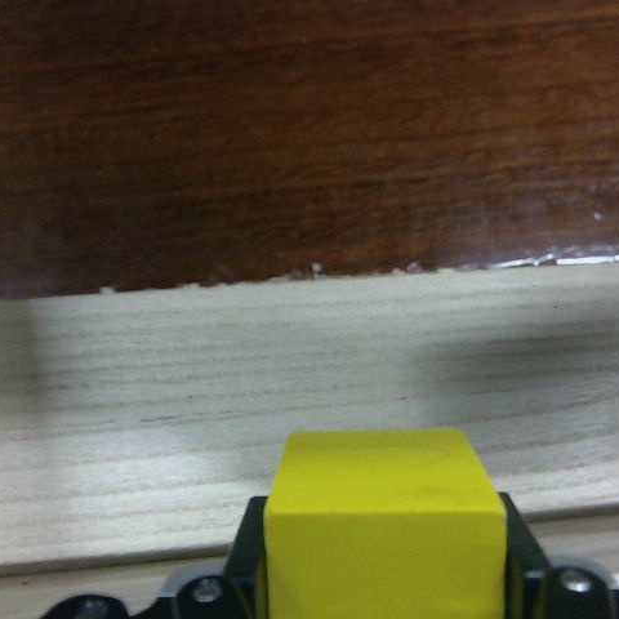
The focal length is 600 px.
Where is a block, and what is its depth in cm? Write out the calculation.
Position in the image: (384, 522)
Edges: (265, 524), (504, 524)
Size in the image = 504 - 265 = 239 px
Real size ~ 5.1 cm
Depth = focal length * real size / size in the image = 600 * 5.1 / 239 = 12.8 cm
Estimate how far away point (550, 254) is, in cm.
13.5
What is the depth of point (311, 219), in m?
0.131
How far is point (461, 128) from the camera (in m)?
0.131
